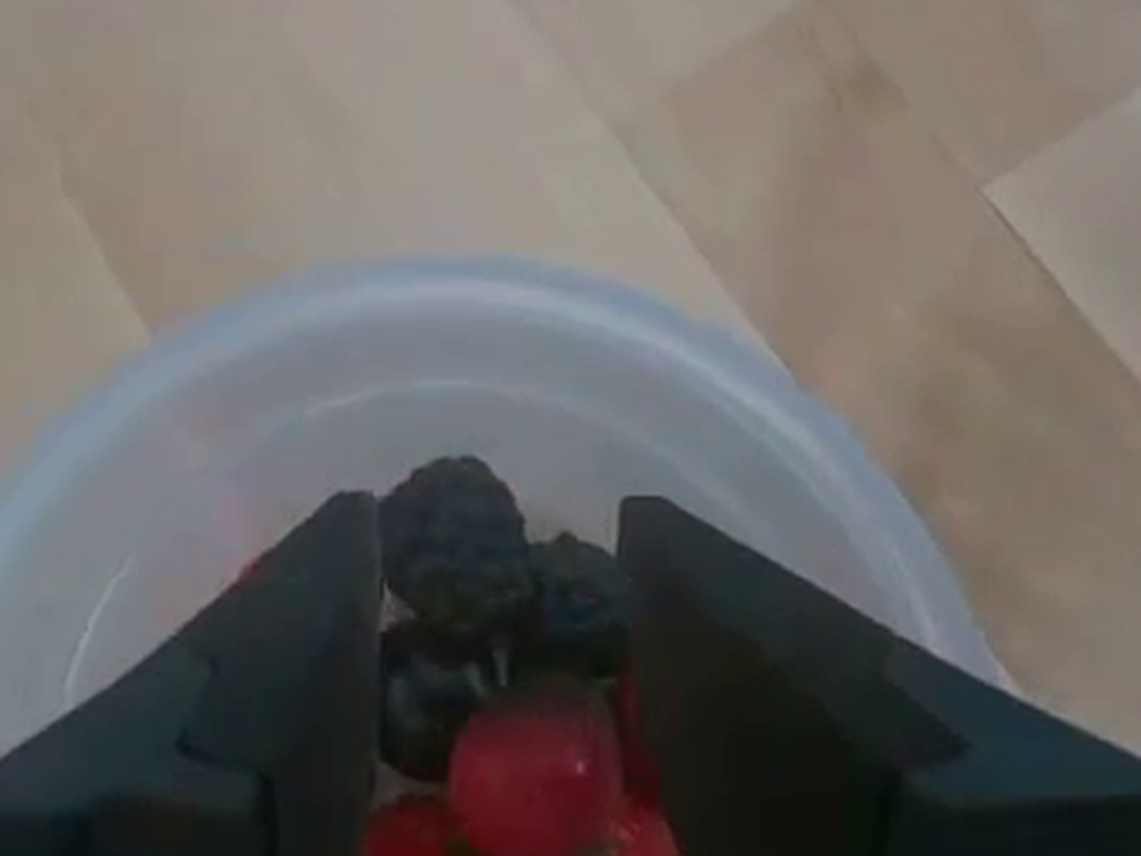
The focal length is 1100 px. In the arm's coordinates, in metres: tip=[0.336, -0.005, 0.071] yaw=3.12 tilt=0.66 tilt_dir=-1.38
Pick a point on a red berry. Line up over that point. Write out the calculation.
Red berry: pixel (531, 782)
Where the gripper would land: (550, 597)
Offset right in the image ≈ -0.002 m
Offset up in the image ≈ -0.024 m
Image right, in the arm's axes = (cos(yaw), sin(yaw)) = (cos(3.12), sin(3.12)) = (-1.000, 0.022)
Image up, in the arm's axes = (-sin(yaw), cos(yaw)) = (-0.022, -1.000)
Move = offset right × image right + offset up × image up = -0.002 × (-1.000, 0.022) + (-0.024) × (-0.022, -1.000) = (0.003, 0.024) m
Target = tip + move = (0.336, -0.005) + (0.003, 0.024) = (0.339, 0.019) m
Length of the move = √(0.003² + 0.024²) = 0.024 m
Lined up before moving (within 0.02 m)? 0.024 ≥ 0.02, so no
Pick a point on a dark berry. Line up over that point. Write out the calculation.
Dark berry: pixel (449, 514)
Where the gripper would land: (550, 597)
Offset right in the image ≈ -0.013 m
Offset up in the image ≈ 0.012 m
Image right, in the arm's axes = (cos(yaw), sin(yaw)) = (cos(3.12), sin(3.12)) = (-1.000, 0.022)
Image up, in the arm's axes = (-sin(yaw), cos(yaw)) = (-0.022, -1.000)
Move = offset right × image right + offset up × image up = -0.013 × (-1.000, 0.022) + 0.012 × (-0.022, -1.000) = (0.013, -0.012) m
Target = tip + move = (0.336, -0.005) + (0.013, -0.012) = (0.349, -0.017) m
Length of the move = √(0.013² + (-0.012)²) = 0.018 m
Lined up before moving (within 0.02 m)? 0.018 < 0.02, so yes
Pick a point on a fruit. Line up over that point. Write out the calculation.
Fruit: pixel (439, 674)
Where the gripper would land: (550, 597)
Offset right in the image ≈ -0.016 m
Offset up in the image ≈ -0.010 m
Image right, in the arm's axes = (cos(yaw), sin(yaw)) = (cos(3.12), sin(3.12)) = (-1.000, 0.022)
Image up, in the arm's axes = (-sin(yaw), cos(yaw)) = (-0.022, -1.000)
Move = offset right × image right + offset up × image up = -0.016 × (-1.000, 0.022) + (-0.010) × (-0.022, -1.000) = (0.016, 0.010) m
Target = tip + move = (0.336, -0.005) + (0.016, 0.010) = (0.352, 0.005) m
Length of the move = √(0.016² + 0.010²) = 0.019 m
Lined up before moving (within 0.02 m)? 0.019 < 0.02, so yes
